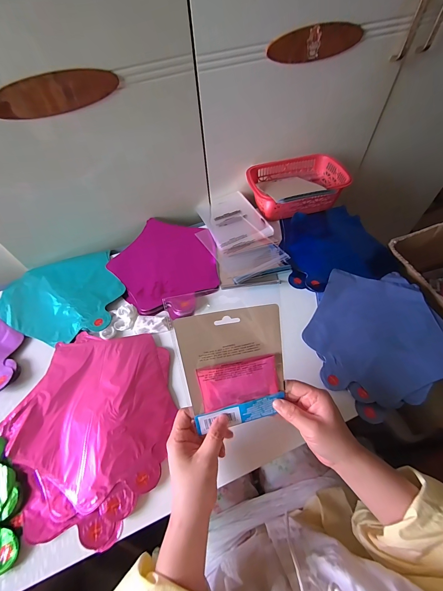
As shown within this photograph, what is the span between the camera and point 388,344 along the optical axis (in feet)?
1.41

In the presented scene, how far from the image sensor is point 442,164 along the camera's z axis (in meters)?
1.06

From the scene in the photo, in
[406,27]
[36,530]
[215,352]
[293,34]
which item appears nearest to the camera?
[215,352]

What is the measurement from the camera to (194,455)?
287 millimetres

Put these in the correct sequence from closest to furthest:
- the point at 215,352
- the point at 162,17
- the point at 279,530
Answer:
the point at 215,352, the point at 279,530, the point at 162,17

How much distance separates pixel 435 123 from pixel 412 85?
16.6cm

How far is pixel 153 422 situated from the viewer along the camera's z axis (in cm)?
38.2

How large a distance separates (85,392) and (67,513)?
149 mm

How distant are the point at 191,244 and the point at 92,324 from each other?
0.26 m

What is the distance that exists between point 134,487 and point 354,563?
0.866 feet

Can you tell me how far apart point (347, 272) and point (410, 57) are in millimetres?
514

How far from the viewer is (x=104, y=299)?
50.4cm

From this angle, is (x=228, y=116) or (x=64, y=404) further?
(x=228, y=116)

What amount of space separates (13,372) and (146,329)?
0.23 meters

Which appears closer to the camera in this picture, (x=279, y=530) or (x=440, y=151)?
(x=279, y=530)

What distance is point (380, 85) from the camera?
1.995 feet

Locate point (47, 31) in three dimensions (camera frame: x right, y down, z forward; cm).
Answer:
(-61.2, -92.8, 91.1)

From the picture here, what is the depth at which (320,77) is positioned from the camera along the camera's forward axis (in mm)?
605

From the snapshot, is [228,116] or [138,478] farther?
[228,116]

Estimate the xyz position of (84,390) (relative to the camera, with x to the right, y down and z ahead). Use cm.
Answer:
(-21.9, 15.2, 41.3)

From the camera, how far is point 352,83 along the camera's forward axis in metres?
0.61

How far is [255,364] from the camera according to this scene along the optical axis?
0.962 ft

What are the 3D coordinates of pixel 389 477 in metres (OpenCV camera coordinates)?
(0.189, 0.205, 0.291)
